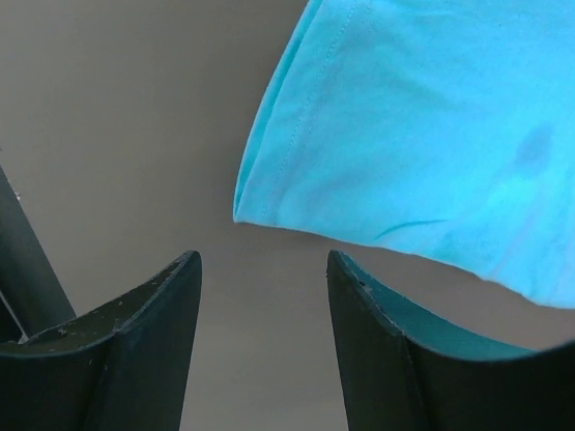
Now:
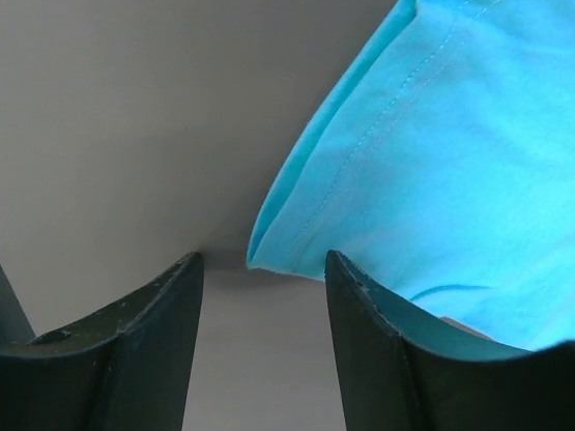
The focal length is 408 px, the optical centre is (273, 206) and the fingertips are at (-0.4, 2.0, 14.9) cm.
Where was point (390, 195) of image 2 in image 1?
[341, 147]
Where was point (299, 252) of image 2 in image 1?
[275, 205]
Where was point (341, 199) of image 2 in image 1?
[300, 155]
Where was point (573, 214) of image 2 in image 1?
[504, 147]
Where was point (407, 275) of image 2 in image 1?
[370, 216]
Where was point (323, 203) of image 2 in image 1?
[285, 159]
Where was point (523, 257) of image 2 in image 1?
[471, 190]
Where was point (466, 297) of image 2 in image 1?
[429, 232]
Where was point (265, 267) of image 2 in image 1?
[249, 221]
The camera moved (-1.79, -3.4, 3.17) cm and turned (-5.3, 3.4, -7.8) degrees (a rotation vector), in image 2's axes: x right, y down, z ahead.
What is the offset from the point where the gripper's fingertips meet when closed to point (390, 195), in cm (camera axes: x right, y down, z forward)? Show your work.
Match in image 1: (341, 147)
Lens distortion: small
With the camera's turn undone = (341, 147) rotated by (5.3, -3.4, 7.8) degrees = (327, 117)
Shift in y = 117 - 195 = -78 px
Pixels from centre = 117 - 206 = -89 px
Depth = (focal length * move down - pixels from centre * move ahead) / shift = (408 * (-3.4) - (-89) * 3.17) / (-78) = (-1387.2 - (-282.13)) / (-78) = -1105.07 / (-78) = 14.2 cm
Right of the camera = (x - centre x) * depth / focal length = (390 - 273) * 14.2 / 408 = 4.1 cm
Down from the camera = (y - centre y) * depth / focal length = (195 - 206) * 14.2 / 408 = -0.4 cm
Offset = (right, down, depth) - fingertips = (4.1, -0.4, 14.2) - (-0.4, 2.0, 14.9) = (4.5, -2.4, -0.7) cm
Between the fingers? no
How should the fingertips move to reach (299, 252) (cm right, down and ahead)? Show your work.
Match in image 1: (275, 205)
Lens distortion: small
With the camera's turn undone = (275, 205) rotated by (5.3, -3.4, 7.8) degrees = (253, 166)
Shift in y = 166 - 252 = -86 px
Pixels from centre = 166 - 206 = -40 px
Depth = (focal length * move down - pixels from centre * move ahead) / shift = (408 * (-3.4) - (-40) * 3.17) / (-86) = (-1387.2 - (-126.8)) / (-86) = -1260.4 / (-86) = 14.7 cm
Right of the camera = (x - centre x) * depth / focal length = (299 - 273) * 14.7 / 408 = 0.9 cm
Down from the camera = (y - centre y) * depth / focal length = (252 - 206) * 14.7 / 408 = 1.7 cm
Offset = (right, down, depth) - fingertips = (0.9, 1.7, 14.7) - (-0.4, 2.0, 14.9) = (1.3, -0.3, -0.2) cm
Between the fingers? yes
